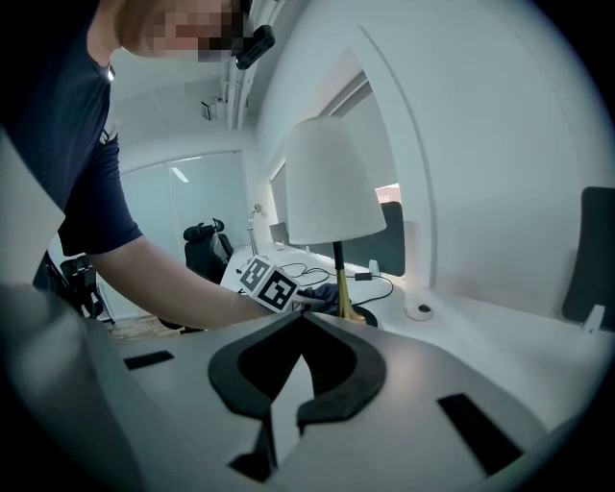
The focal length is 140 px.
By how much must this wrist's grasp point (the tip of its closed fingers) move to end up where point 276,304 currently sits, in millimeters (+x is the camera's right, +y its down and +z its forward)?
(-45, 47, 119)

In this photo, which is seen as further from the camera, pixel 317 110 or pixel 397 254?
pixel 317 110

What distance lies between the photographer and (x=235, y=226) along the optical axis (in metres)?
2.115

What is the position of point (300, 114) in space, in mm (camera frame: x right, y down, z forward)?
(-55, -937, 856)

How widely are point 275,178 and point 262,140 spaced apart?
57.3 centimetres

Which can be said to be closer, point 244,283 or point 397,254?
point 244,283

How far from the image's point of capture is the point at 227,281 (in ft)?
2.313

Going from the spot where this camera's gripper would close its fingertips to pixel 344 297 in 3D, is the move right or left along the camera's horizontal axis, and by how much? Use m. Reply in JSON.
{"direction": "right", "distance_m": 0.075}

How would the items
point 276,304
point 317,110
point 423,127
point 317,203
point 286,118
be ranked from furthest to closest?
point 286,118 → point 317,110 → point 423,127 → point 276,304 → point 317,203

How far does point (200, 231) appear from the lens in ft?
4.167

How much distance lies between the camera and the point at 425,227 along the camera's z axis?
1.232ft

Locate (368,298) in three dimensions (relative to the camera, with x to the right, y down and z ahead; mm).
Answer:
(171, 156, 380)

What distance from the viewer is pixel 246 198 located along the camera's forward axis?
2.146 metres

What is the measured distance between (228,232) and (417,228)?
2.296 metres

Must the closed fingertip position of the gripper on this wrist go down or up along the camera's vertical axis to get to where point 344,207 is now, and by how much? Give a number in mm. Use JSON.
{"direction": "up", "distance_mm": 96}

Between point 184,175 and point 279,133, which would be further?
point 184,175

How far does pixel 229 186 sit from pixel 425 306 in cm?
250.7

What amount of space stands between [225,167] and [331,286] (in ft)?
8.070

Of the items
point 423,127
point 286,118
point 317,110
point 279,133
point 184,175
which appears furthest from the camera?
point 184,175

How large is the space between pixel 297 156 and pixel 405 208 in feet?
1.353

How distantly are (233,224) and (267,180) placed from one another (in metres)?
0.890

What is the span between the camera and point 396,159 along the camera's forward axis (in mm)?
399

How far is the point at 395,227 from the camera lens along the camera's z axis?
398mm

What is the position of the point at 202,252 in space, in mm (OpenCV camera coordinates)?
(-1090, 91, 1311)

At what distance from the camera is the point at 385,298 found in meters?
0.361

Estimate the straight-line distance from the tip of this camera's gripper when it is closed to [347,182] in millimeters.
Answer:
153

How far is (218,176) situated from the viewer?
6.292ft
